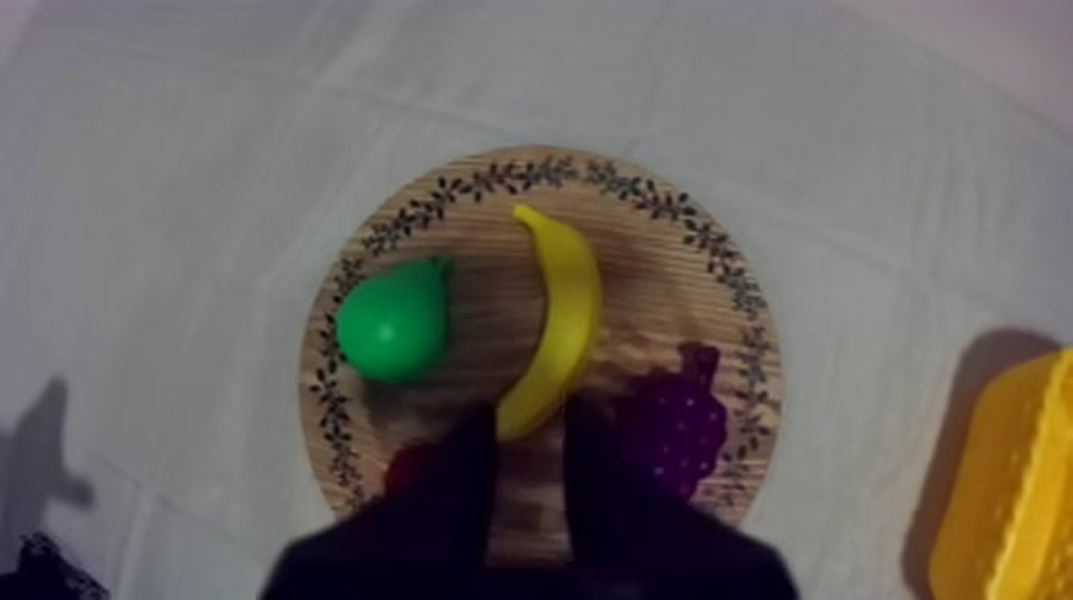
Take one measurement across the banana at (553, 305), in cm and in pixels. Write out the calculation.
True span ≈ 11.9 cm
Endpoints: (545, 420), (560, 223)
Span in the image = √((560 − 545)² + (420 − 223)²) = 198 px
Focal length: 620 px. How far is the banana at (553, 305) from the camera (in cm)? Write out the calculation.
Distance from the camera = focal length × true span ÷ span in the image = 620 × 11.9 ÷ 198 = 37.3 cm
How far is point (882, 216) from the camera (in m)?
0.400
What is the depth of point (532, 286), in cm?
39.3
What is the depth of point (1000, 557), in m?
0.260
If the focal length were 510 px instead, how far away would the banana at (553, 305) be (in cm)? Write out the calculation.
Distance from the camera = focal length × true span ÷ span in the image = 510 × 11.9 ÷ 198 = 30.7 cm
